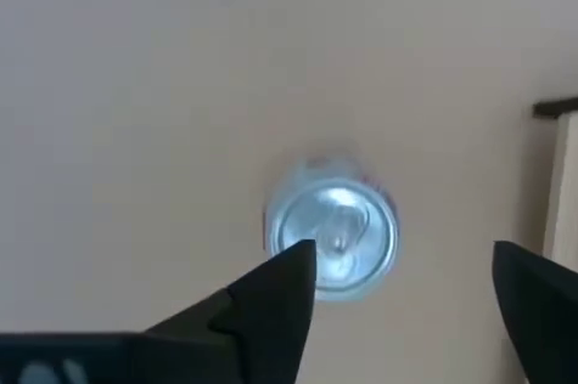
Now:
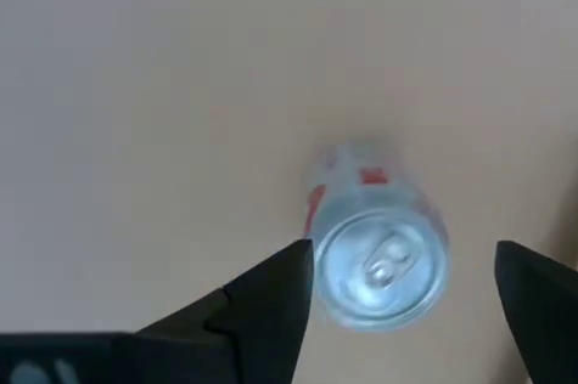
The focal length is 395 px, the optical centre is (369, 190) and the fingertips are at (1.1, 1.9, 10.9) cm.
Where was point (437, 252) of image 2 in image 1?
[386, 216]
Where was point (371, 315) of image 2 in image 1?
[336, 285]
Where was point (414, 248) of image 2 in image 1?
[363, 215]
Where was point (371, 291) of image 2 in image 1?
[332, 261]
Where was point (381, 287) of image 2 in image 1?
[340, 256]
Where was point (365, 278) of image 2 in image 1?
[323, 248]
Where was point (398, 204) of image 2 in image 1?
[339, 176]
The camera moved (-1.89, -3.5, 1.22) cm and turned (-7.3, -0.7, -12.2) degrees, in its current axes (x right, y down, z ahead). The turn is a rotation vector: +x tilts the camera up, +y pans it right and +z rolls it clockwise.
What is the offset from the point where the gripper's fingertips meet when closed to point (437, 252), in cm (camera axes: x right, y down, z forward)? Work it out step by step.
Same point in image 1: (386, 216)
Lens distortion: small
With the camera's turn undone = (386, 216) rotated by (7.3, 0.7, 12.2) degrees = (390, 170)
Shift in y = 170 − 252 = -82 px
Pixels from centre = 170 − 190 = -20 px
Depth = (focal length × move down − pixels from centre × move ahead) ÷ shift = (395 × (-3.5) − (-20) × 1.22) ÷ (-82) = (-1382.5 − (-24.4)) ÷ (-82) = -1358.1 ÷ (-82) = 16.6 cm
Right of the camera = (x − centre x) × depth ÷ focal length = (437 − 369) × 16.6 ÷ 395 = 2.9 cm
Down from the camera = (y − centre y) × depth ÷ focal length = (252 − 190) × 16.6 ÷ 395 = 2.6 cm
Offset = (right, down, depth) − fingertips = (2.9, 2.6, 16.6) − (1.1, 1.9, 10.9) = (1.8, 0.7, 5.7) cm
If I closed now, would that point be between the fingertips? no
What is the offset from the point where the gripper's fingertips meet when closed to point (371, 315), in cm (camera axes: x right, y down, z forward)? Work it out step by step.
Same point in image 1: (336, 285)
Lens distortion: small
With the camera's turn undone = (336, 285) rotated by (7.3, 0.7, 12.2) degrees = (328, 225)
Shift in y = 225 − 315 = -90 px
Pixels from centre = 225 − 190 = 35 px
Depth = (focal length × move down − pixels from centre × move ahead) ÷ shift = (395 × (-3.5) − 35 × 1.22) ÷ (-90) = (-1382.5 − 42.7) ÷ (-90) = -1425.2 ÷ (-90) = 15.8 cm
Right of the camera = (x − centre x) × depth ÷ focal length = (371 − 369) × 15.8 ÷ 395 = 0.1 cm
Down from the camera = (y − centre y) × depth ÷ focal length = (315 − 190) × 15.8 ÷ 395 = 5.0 cm
Offset = (right, down, depth) − fingertips = (0.1, 5.0, 15.8) − (1.1, 1.9, 10.9) = (-1.0, 3.1, 4.9) cm
If I closed now, would that point be between the fingertips? no
